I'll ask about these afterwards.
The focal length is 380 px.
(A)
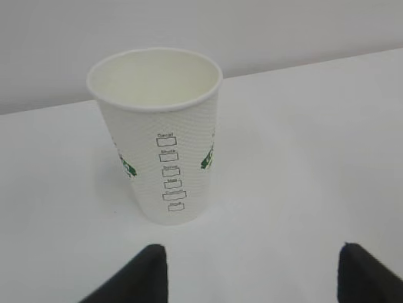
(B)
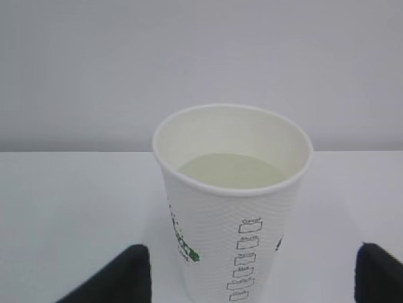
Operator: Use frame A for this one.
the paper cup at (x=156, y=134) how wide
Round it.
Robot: 8 centimeters.
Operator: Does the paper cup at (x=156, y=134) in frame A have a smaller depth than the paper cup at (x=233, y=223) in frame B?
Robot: No.
